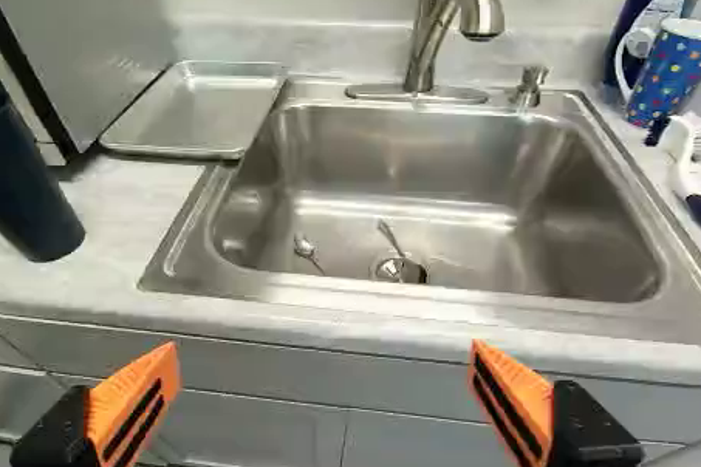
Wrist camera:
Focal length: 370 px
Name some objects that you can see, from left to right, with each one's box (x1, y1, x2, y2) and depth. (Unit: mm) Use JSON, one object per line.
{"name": "metal tray", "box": [101, 62, 286, 161], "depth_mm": 654}
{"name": "metal spoon", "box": [292, 234, 327, 275], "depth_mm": 714}

